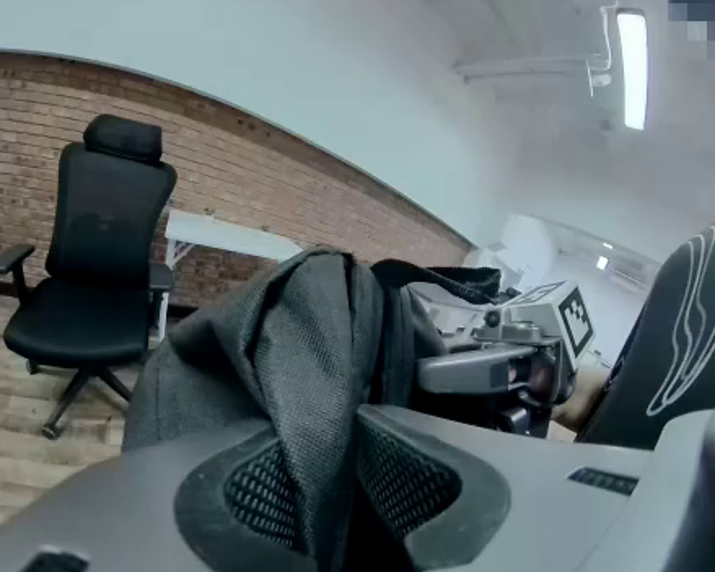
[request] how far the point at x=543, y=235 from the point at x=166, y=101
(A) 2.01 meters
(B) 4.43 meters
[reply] (B)
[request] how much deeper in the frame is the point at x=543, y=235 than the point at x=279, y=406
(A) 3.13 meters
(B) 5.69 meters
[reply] (A)
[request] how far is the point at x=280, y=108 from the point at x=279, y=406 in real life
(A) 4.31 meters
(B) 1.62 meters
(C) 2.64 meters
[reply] (B)
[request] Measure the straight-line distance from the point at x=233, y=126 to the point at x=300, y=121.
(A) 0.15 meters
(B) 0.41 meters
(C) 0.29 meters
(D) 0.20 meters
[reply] (B)
